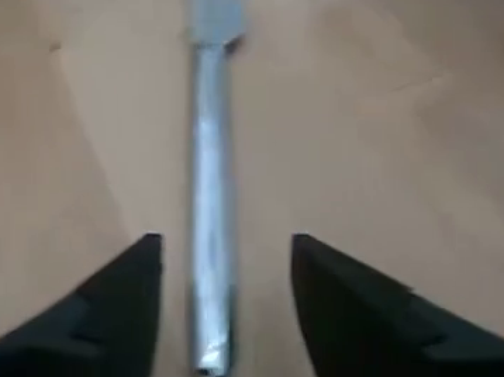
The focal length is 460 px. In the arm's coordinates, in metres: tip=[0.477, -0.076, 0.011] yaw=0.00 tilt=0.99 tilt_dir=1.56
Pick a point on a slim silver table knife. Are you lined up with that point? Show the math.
Slim silver table knife: at (217, 10)
Spot straight below the gripper: (223, 276)
Error right in the picture ≈ 0.002 m
Error up in the picture ≈ 0.117 m
Picture right, in the arm's axes = (cos(yaw), sin(yaw)) = (cos(0.00), sin(0.00)) = (1.000, 0.000)
Picture up, in the arm's axes = (-sin(yaw), cos(yaw)) = (0.000, 1.000)
Move = error right × picture right + error up × picture up = 0.002 × (1.000, 0.000) + 0.117 × (0.000, 1.000) = (0.002, 0.117) m
Goal = tip + move = (0.477, -0.076) + (0.002, 0.117) = (0.479, 0.041) m
Length of the move = √(0.002² + 0.117²) = 0.117 m
Lined up (within 0.02 m)? 0.117 ≥ 0.02, so no
